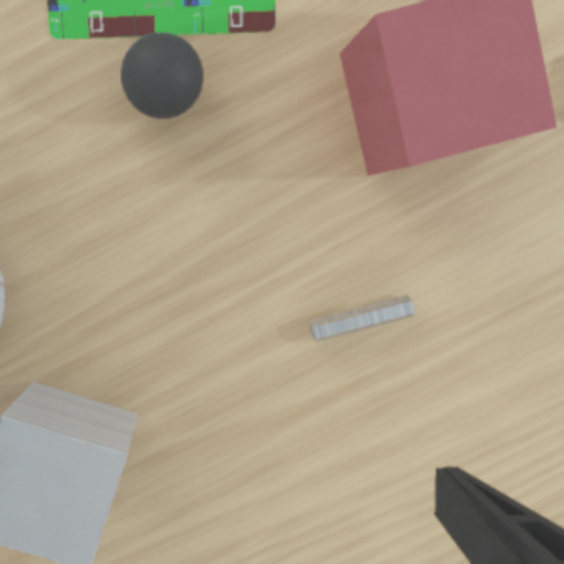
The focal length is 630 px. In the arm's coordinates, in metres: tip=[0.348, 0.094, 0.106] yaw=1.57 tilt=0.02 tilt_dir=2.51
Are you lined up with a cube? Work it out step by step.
Cube: at (54, 473)
Going straight down, the gripper lands at: (201, 381)
Offset right in the image ≈ -0.051 m
Offset up in the image ≈ -0.018 m
Image right, in the arm's axes = (cos(yaw), sin(yaw)) = (cos(1.57), sin(1.57)) = (0.001, 1.000)
Image up, in the arm's axes = (-sin(yaw), cos(yaw)) = (-1.000, 0.001)
Move = offset right × image right + offset up × image up = -0.051 × (0.001, 1.000) + (-0.018) × (-1.000, 0.001) = (0.018, -0.051) m
New position = tip + move = (0.348, 0.094) + (0.018, -0.051) = (0.366, 0.043) m
Distance to move = √(0.018² + (-0.051)²) = 0.054 m
Lined up (within 0.02 m)? 0.054 ≥ 0.02, so no
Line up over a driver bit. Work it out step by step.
Driver bit: at (361, 318)
Going straight down, the gripper lands at: (201, 381)
Offset right in the image ≈ 0.062 m
Offset up in the image ≈ 0.026 m
Image right, in the arm's axes = (cos(yaw), sin(yaw)) = (cos(1.57), sin(1.57)) = (0.001, 1.000)
Image up, in the arm's axes = (-sin(yaw), cos(yaw)) = (-1.000, 0.001)
Move = offset right × image right + offset up × image up = 0.062 × (0.001, 1.000) + 0.026 × (-1.000, 0.001) = (-0.026, 0.062) m
New position = tip + move = (0.348, 0.094) + (-0.026, 0.062) = (0.322, 0.156) m
Distance to move = √((-0.026)² + 0.062²) = 0.067 m
Lined up before the move (within 0.02 m)? 0.067 ≥ 0.02, so no
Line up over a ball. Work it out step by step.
Ball: at (162, 75)
Going straight down, the gripper lands at: (201, 381)
Offset right in the image ≈ -0.011 m
Offset up in the image ≈ 0.114 m
Image right, in the arm's axes = (cos(yaw), sin(yaw)) = (cos(1.57), sin(1.57)) = (0.001, 1.000)
Image up, in the arm's axes = (-sin(yaw), cos(yaw)) = (-1.000, 0.001)
Move = offset right × image right + offset up × image up = -0.011 × (0.001, 1.000) + 0.114 × (-1.000, 0.001) = (-0.114, -0.011) m
New position = tip + move = (0.348, 0.094) + (-0.114, -0.011) = (0.234, 0.083) m
Distance to move = √((-0.114)² + (-0.011)²) = 0.115 m
Lined up before the move (within 0.02 m)? 0.115 ≥ 0.02, so no
